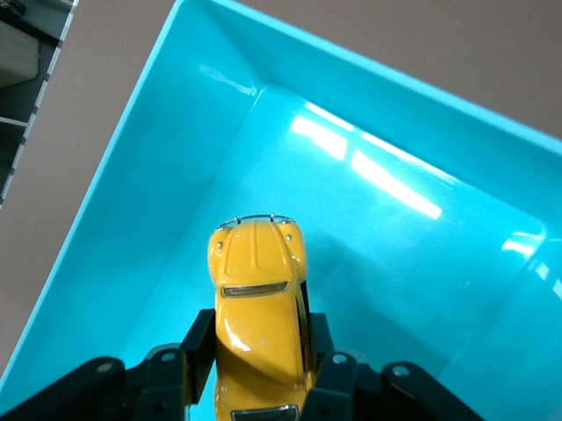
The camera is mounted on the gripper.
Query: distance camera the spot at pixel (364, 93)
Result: 18 centimeters.
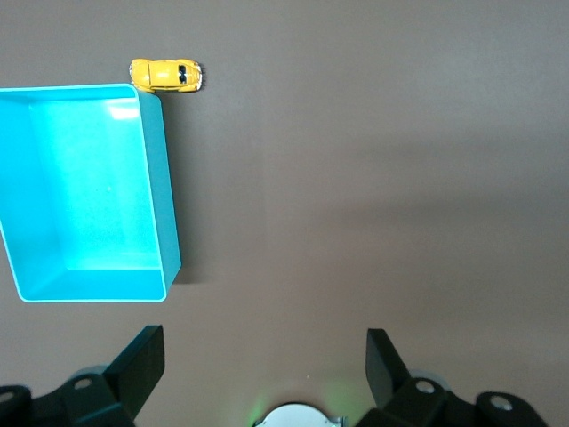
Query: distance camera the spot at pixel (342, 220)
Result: 59 centimeters.
